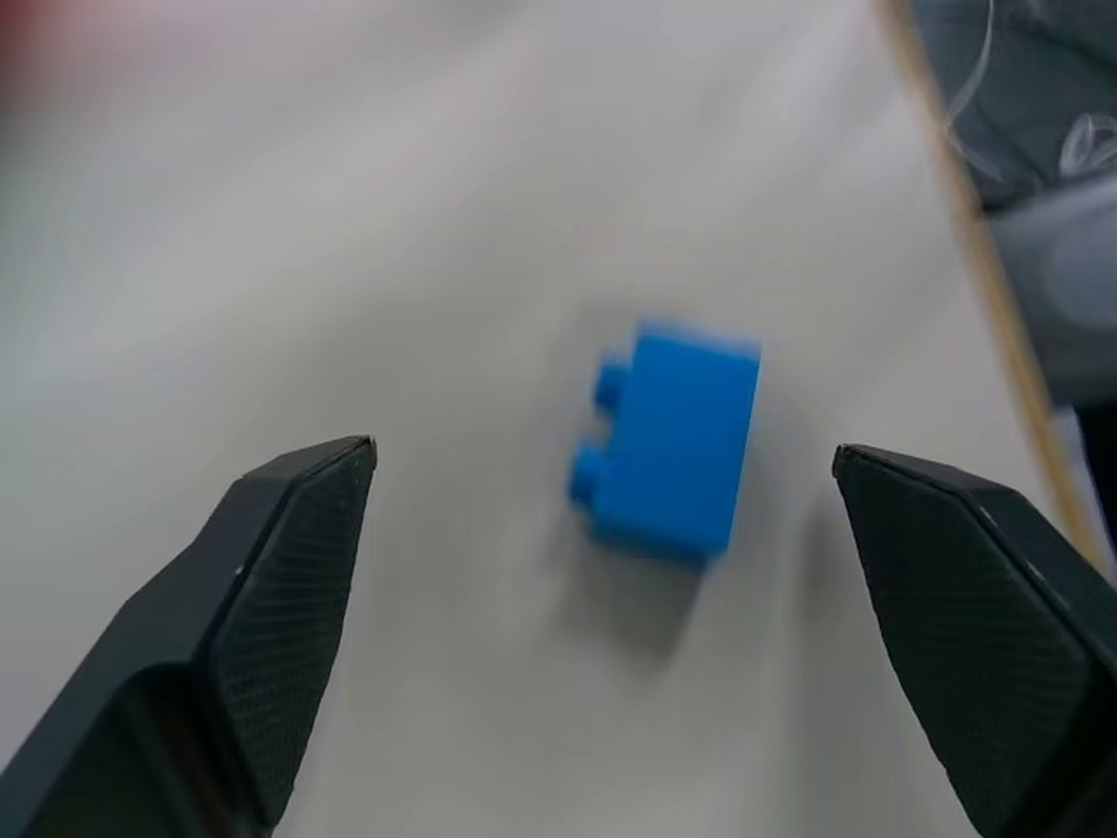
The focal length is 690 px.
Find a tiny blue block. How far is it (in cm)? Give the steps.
Location: (657, 487)
Edge pixels: (641, 549), (685, 331)
Apparent size = √((685 − 641)² + (549 − 331)²) = 222 px
Actual size ≈ 3.4 cm
Distance from the camera = focal length × actual size / apparent size = 690 × 3.4 / 222 = 10.6 cm
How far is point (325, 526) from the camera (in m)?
0.080
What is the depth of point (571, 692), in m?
0.099
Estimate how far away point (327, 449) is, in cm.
9.1
